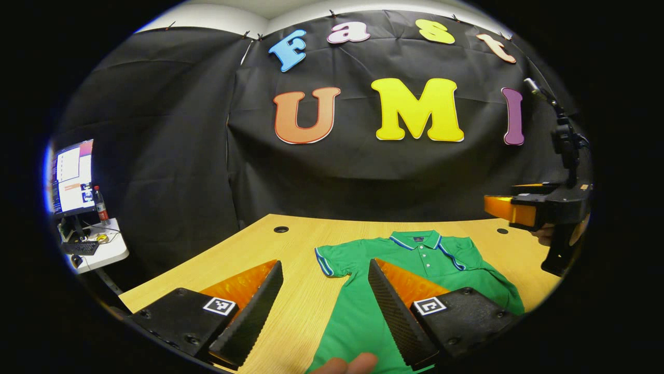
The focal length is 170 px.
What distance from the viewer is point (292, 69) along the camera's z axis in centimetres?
59.4

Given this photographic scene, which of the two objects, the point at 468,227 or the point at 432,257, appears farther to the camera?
the point at 468,227

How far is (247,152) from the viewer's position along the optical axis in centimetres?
74.6

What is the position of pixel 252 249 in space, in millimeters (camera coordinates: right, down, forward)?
(-230, 199, 421)

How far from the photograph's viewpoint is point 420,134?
510 millimetres

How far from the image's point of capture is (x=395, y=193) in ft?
1.969

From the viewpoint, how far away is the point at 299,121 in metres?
0.646

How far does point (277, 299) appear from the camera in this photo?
0.248 metres

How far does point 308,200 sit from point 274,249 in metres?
0.325

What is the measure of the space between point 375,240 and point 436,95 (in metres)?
0.631

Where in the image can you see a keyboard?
(83, 248)

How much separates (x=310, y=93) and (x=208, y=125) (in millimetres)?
550

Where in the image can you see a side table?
(111, 250)

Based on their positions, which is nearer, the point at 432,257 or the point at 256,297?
the point at 256,297

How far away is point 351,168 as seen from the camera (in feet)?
2.045

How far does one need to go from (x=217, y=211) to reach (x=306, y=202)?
0.511 m

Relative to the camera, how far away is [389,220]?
2.092 feet

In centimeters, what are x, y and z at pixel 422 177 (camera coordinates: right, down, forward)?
(33.6, -5.1, 54.6)

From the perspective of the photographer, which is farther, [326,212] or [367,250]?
[326,212]
